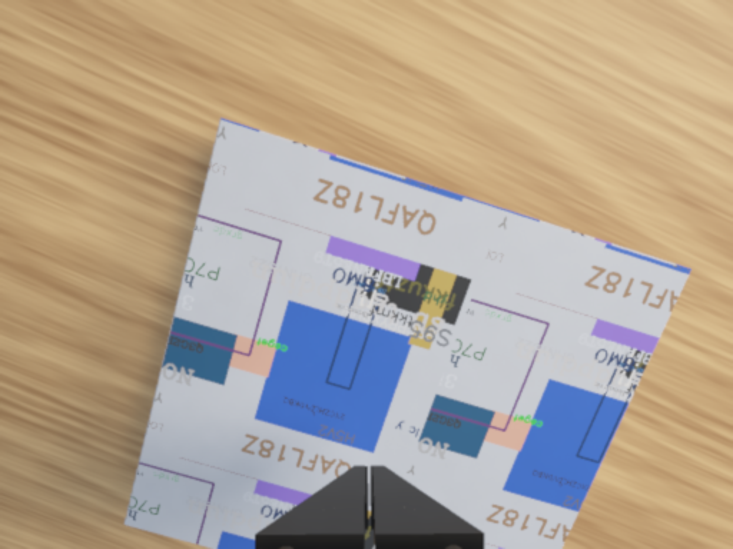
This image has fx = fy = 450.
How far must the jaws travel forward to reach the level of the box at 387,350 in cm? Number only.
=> 6.8
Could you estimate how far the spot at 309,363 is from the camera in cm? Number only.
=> 20.6
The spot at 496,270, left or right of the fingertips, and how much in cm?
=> right 5.6
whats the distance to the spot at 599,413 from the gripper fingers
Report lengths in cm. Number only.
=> 12.9
